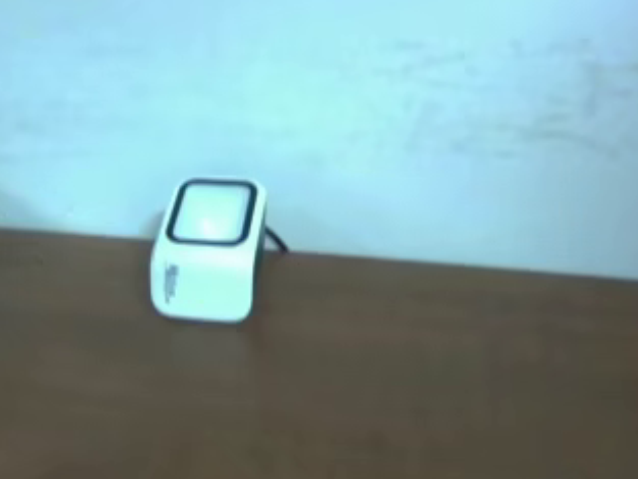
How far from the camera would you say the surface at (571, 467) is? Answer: Around 44.7 centimetres.
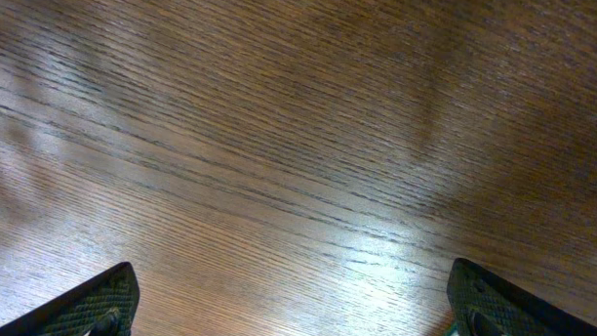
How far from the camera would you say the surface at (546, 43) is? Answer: Around 8.9 centimetres.
